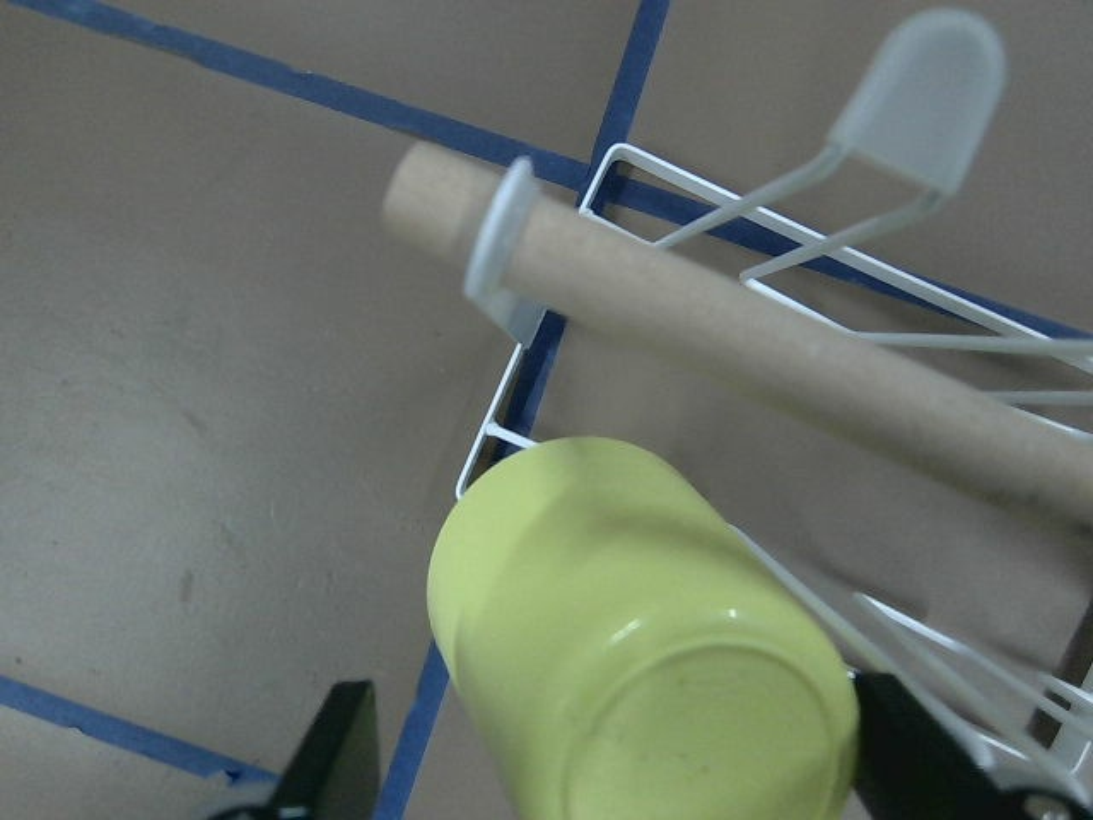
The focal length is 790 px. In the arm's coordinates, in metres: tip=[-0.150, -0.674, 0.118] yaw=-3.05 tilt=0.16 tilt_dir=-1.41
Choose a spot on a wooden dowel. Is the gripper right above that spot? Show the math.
Wooden dowel: at (769, 342)
Spot straight below the gripper: (608, 696)
Error right in the image ≈ 0.020 m
Error up in the image ≈ 0.062 m
Image right, in the arm's axes = (cos(yaw), sin(yaw)) = (cos(-3.05), sin(-3.05)) = (-0.996, -0.091)
Image up, in the arm's axes = (-sin(yaw), cos(yaw)) = (0.091, -0.996)
Move = error right × image right + error up × image up = 0.020 × (-0.996, -0.091) + 0.062 × (0.091, -0.996) = (-0.014, -0.064) m
Target = tip + move = (-0.150, -0.674) + (-0.014, -0.064) = (-0.164, -0.738) m
Length of the move = √((-0.014)² + (-0.064)²) = 0.066 m
Lined up (within 0.02 m)? 0.066 ≥ 0.02, so no
